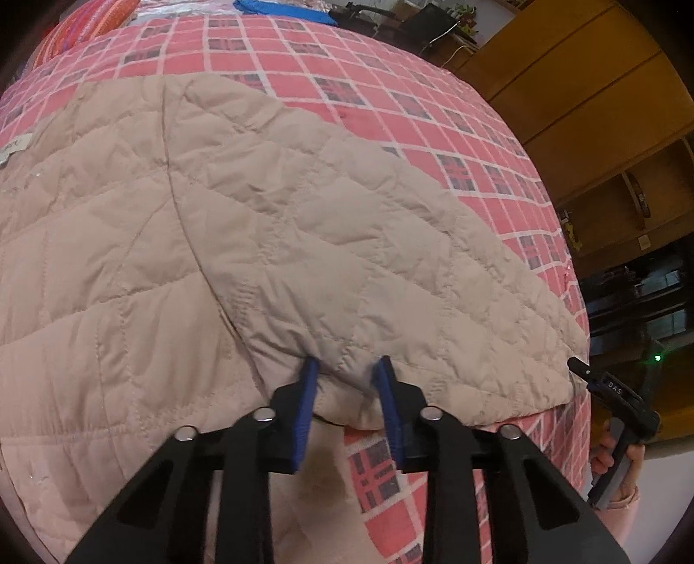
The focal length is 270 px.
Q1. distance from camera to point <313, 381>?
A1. 101 mm

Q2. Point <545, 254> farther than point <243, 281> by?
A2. 175 mm

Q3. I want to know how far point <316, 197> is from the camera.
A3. 138 mm

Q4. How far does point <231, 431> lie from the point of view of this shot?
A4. 64 mm

